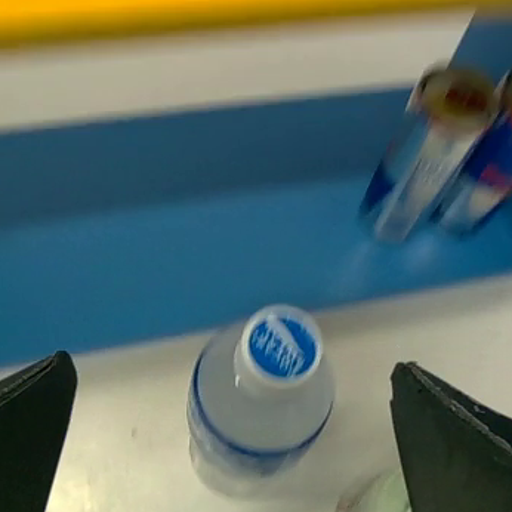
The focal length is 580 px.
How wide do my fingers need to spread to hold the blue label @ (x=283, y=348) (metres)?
Around 0.024 m
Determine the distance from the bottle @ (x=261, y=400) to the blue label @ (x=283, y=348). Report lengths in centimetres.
Around 2.4 cm
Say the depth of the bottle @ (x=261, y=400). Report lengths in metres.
Around 0.216 m
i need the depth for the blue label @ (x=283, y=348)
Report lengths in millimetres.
Around 206 mm
